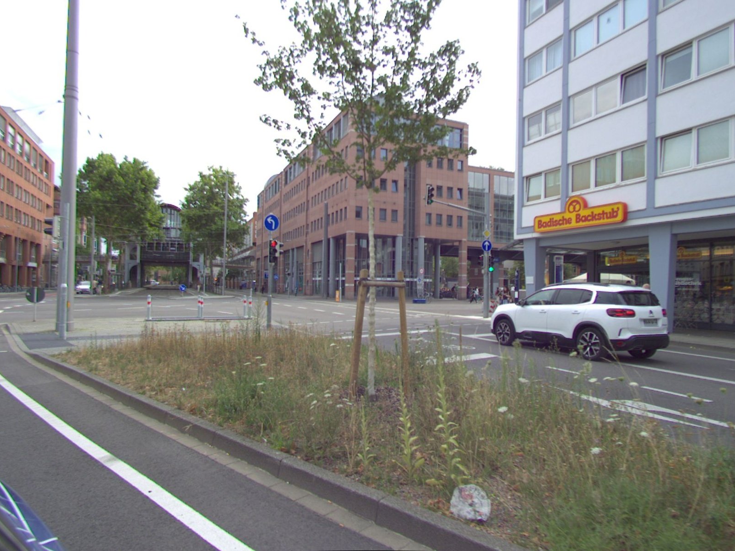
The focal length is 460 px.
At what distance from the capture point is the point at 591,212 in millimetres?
17808

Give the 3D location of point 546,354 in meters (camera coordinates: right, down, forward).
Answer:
(4.07, 1.75, 10.37)

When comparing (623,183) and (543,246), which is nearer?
(623,183)

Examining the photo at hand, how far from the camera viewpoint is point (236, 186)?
2694 inches

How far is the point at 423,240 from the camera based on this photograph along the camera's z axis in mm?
50572

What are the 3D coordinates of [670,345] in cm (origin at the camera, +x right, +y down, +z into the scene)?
(572, 128, 857)

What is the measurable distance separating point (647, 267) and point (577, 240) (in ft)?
11.0

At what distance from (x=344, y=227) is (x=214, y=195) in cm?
2519

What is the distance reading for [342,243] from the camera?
5609 cm

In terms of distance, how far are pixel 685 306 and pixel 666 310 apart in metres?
0.50

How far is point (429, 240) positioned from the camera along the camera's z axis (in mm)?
53717

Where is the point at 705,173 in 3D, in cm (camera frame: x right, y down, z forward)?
(1061, -310, 1420)

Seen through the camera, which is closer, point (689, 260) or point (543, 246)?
point (689, 260)

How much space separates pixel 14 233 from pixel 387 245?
5116 centimetres

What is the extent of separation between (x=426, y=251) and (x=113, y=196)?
34653 mm

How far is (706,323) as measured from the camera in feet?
29.5

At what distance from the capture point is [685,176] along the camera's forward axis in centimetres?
1478

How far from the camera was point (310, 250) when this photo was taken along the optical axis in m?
60.2

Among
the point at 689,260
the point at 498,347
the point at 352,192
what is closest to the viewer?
the point at 498,347

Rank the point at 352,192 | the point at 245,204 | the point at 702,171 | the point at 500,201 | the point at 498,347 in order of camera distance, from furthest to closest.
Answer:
the point at 245,204 → the point at 500,201 → the point at 352,192 → the point at 702,171 → the point at 498,347

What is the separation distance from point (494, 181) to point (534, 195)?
42098mm

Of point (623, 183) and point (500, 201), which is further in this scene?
point (500, 201)

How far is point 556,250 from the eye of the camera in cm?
2414
